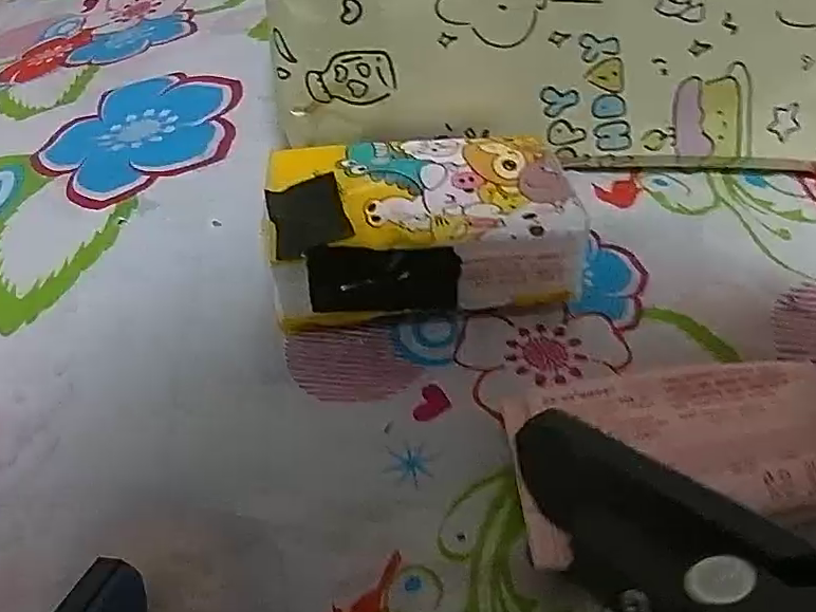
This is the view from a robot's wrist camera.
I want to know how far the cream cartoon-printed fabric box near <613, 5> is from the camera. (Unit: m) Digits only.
0.147
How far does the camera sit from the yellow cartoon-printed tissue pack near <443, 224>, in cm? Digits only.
13.9
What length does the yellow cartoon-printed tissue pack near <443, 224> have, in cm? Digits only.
7.2
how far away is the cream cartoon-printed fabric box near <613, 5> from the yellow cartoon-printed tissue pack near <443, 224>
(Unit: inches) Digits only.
3.2
